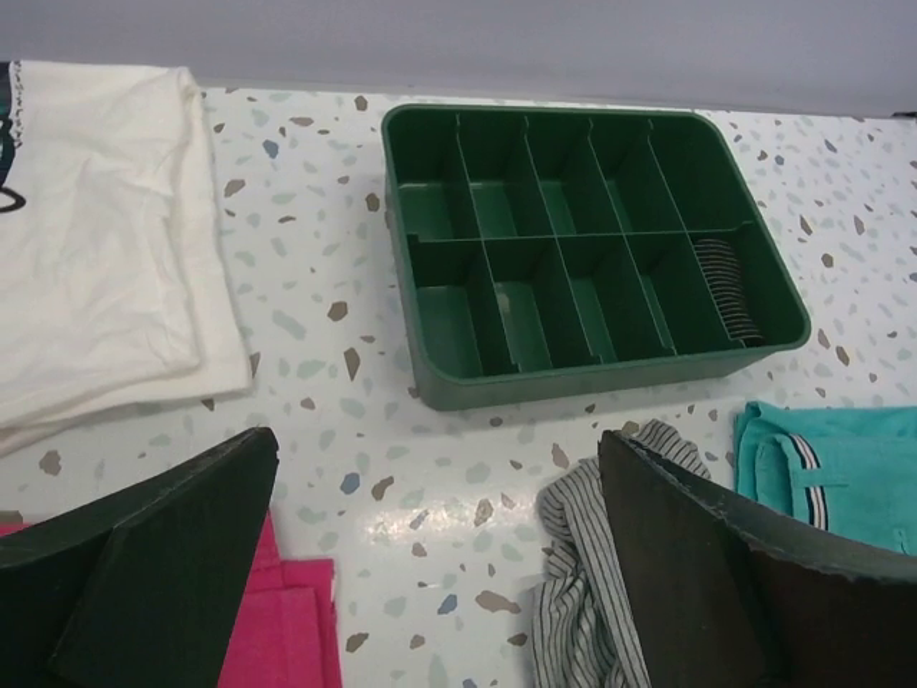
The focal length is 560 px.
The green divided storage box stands 3.3 inches high.
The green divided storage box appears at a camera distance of 17.6 inches.
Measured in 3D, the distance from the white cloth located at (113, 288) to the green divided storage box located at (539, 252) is 12.4 inches.
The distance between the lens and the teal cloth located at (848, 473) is 16.9 inches.
